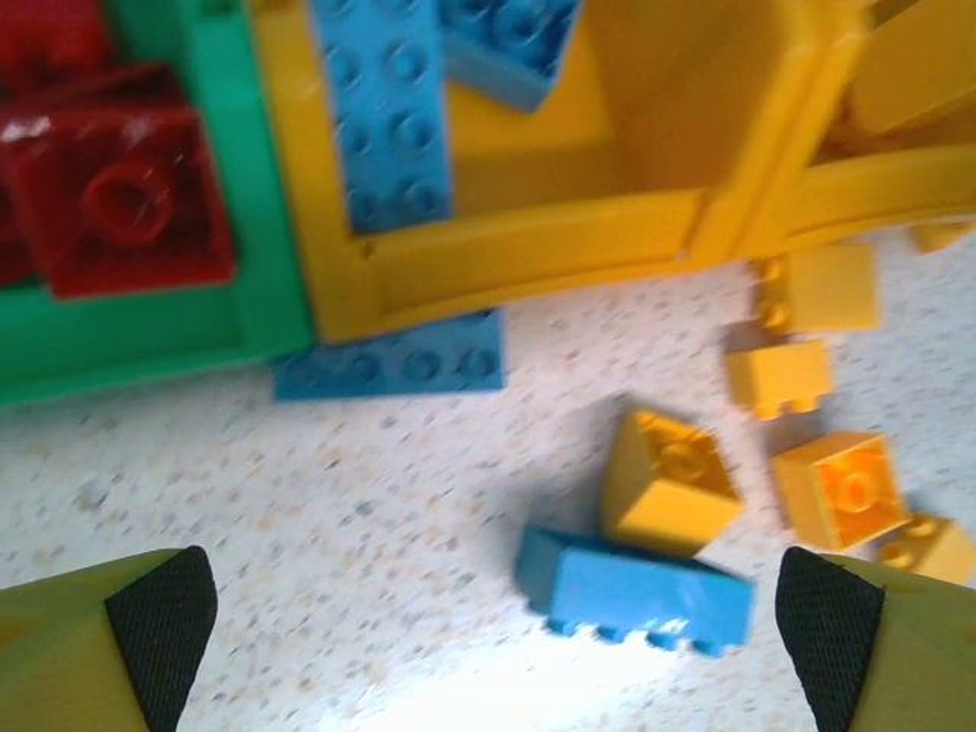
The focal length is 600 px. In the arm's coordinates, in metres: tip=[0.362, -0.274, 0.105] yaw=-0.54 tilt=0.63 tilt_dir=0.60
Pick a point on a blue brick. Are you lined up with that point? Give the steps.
Blue brick: at (581, 580)
Going straight down, the gripper lands at: (410, 505)
Gap right in the picture ≈ 0.042 m
Gap up in the picture ≈ -0.018 m
Picture right, in the arm's axes = (cos(yaw), sin(yaw)) = (cos(-0.54), sin(-0.54)) = (0.858, -0.514)
Picture up, in the arm's axes = (-sin(yaw), cos(yaw)) = (0.514, 0.858)
Move = gap right × picture right + gap up × picture up = 0.042 × (0.858, -0.514) + (-0.018) × (0.514, 0.858) = (0.027, -0.037) m
New position = tip + move = (0.362, -0.274) + (0.027, -0.037) = (0.389, -0.311) m
Distance to move = √(0.027² + (-0.037)²) = 0.046 m
Lined up (within 0.02 m)? 0.046 ≥ 0.02, so no
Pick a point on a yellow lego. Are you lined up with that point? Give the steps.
Yellow lego: at (668, 499)
Going straight down, the gripper lands at: (410, 505)
Gap right in the picture ≈ 0.072 m
Gap up in the picture ≈ 0.003 m
Picture right, in the arm's axes = (cos(yaw), sin(yaw)) = (cos(-0.54), sin(-0.54)) = (0.858, -0.514)
Picture up, in the arm's axes = (-sin(yaw), cos(yaw)) = (0.514, 0.858)
Move = gap right × picture right + gap up × picture up = 0.072 × (0.858, -0.514) + 0.003 × (0.514, 0.858) = (0.063, -0.034) m
New position = tip + move = (0.362, -0.274) + (0.063, -0.034) = (0.425, -0.308) m
Distance to move = √(0.063² + (-0.034)²) = 0.072 m
Lined up (within 0.02 m)? 0.072 ≥ 0.02, so no
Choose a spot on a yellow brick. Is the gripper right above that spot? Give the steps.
Yellow brick: at (839, 488)
Going straight down, the gripper lands at: (410, 505)
Gap right in the picture ≈ 0.141 m
Gap up in the picture ≈ 0.003 m
Picture right, in the arm's axes = (cos(yaw), sin(yaw)) = (cos(-0.54), sin(-0.54)) = (0.858, -0.514)
Picture up, in the arm's axes = (-sin(yaw), cos(yaw)) = (0.514, 0.858)
Move = gap right × picture right + gap up × picture up = 0.141 × (0.858, -0.514) + 0.003 × (0.514, 0.858) = (0.123, -0.070) m
New position = tip + move = (0.362, -0.274) + (0.123, -0.070) = (0.485, -0.344) m
Distance to move = √(0.123² + (-0.070)²) = 0.142 m
Lined up (within 0.02 m)? 0.142 ≥ 0.02, so no
